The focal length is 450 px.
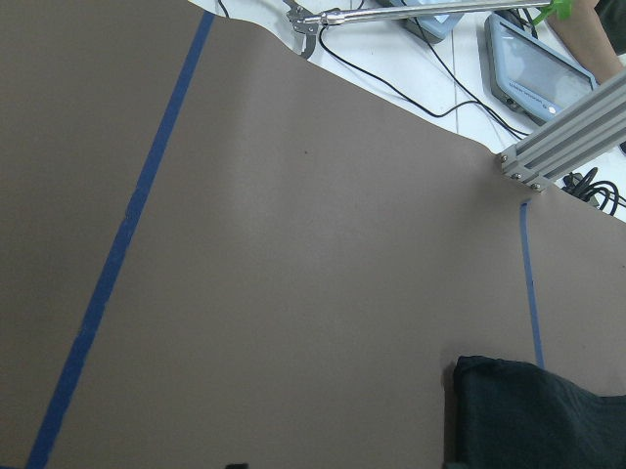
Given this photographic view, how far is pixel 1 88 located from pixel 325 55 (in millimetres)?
442

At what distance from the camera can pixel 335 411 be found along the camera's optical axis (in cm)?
33.1

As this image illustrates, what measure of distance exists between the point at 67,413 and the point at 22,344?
48 millimetres

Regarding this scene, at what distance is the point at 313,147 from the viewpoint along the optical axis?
16.78 inches

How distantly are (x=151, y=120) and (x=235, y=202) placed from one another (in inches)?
3.62

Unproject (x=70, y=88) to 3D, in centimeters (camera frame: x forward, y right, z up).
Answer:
(33.8, -18.1, 11.1)

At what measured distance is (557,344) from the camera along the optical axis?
472mm

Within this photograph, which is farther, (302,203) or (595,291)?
(595,291)

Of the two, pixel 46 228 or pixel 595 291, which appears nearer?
pixel 46 228

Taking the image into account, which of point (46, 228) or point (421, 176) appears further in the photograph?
point (421, 176)

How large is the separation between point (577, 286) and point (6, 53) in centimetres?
59.7

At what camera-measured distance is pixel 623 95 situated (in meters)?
0.425

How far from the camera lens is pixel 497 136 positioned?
2.530 feet

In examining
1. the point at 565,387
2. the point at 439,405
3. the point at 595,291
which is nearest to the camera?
the point at 439,405

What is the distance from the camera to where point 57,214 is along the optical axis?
0.977ft

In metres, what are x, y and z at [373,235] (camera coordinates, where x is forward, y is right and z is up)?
(0.416, 0.055, 0.001)

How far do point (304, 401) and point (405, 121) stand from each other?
32.3 cm

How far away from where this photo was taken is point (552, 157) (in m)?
0.506

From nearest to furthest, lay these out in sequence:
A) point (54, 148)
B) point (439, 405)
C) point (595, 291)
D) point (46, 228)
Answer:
point (46, 228)
point (54, 148)
point (439, 405)
point (595, 291)

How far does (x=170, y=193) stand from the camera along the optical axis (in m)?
0.340

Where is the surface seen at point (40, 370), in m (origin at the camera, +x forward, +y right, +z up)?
(0.259, -0.156, -0.077)

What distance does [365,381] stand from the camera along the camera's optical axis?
35.2 centimetres

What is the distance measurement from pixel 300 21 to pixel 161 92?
1.073 ft
